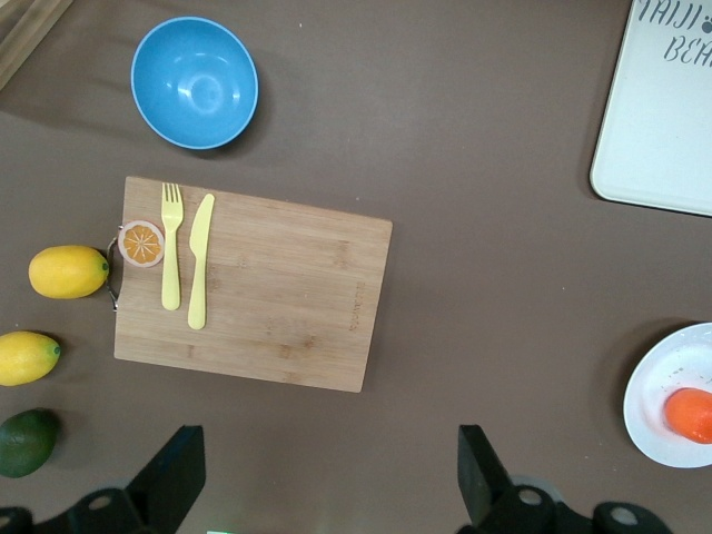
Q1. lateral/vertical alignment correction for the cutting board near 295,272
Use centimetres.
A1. Left by 7.2 centimetres, up by 2.8 centimetres

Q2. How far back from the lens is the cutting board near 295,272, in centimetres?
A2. Approximately 55.0 centimetres

